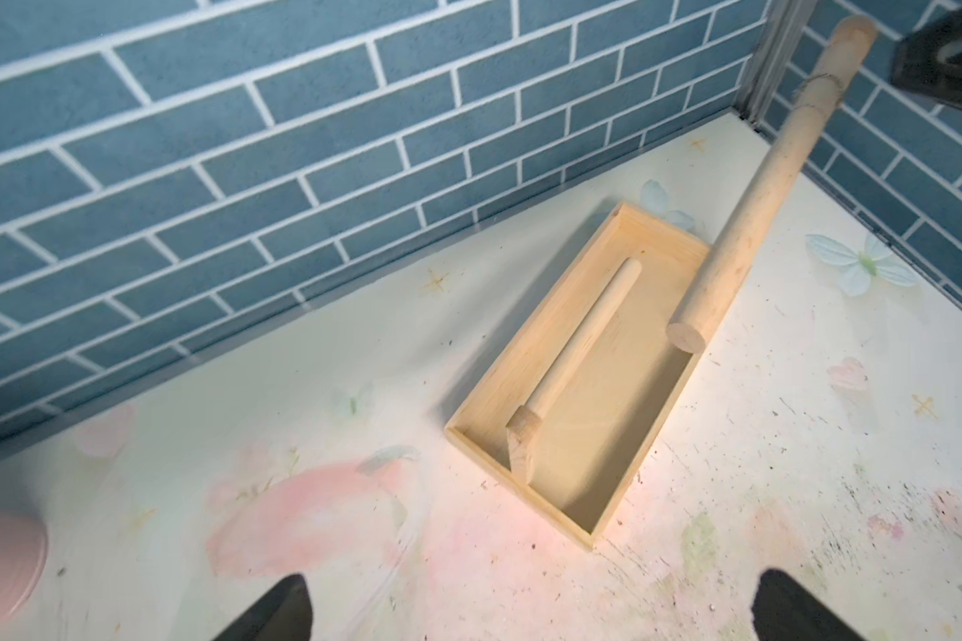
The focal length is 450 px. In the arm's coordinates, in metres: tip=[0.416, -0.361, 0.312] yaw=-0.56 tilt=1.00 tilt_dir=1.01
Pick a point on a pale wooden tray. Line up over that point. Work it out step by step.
Pale wooden tray: pixel (602, 423)
Where the gripper would land: (529, 600)
Gap right in the picture ≈ 0.067 m
Gap up in the picture ≈ 0.132 m
Picture right, in the arm's axes = (cos(yaw), sin(yaw)) = (cos(-0.56), sin(-0.56)) = (0.847, -0.531)
Picture up, in the arm's axes = (-sin(yaw), cos(yaw)) = (0.531, 0.847)
Move = gap right × picture right + gap up × picture up = 0.067 × (0.847, -0.531) + 0.132 × (0.531, 0.847) = (0.127, 0.076) m
Goal = tip + move = (0.416, -0.361) + (0.127, 0.076) = (0.543, -0.285) m
Distance to move = √(0.127² + 0.076²) = 0.148 m
Lined up already (within 0.02 m)? 0.148 ≥ 0.02, so no
